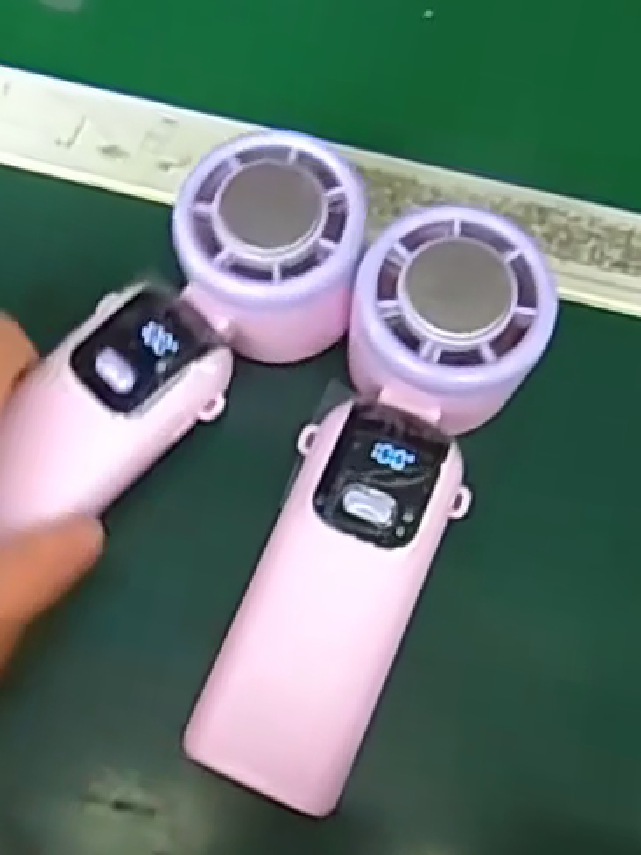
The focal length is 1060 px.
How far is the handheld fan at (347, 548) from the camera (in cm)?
30.3
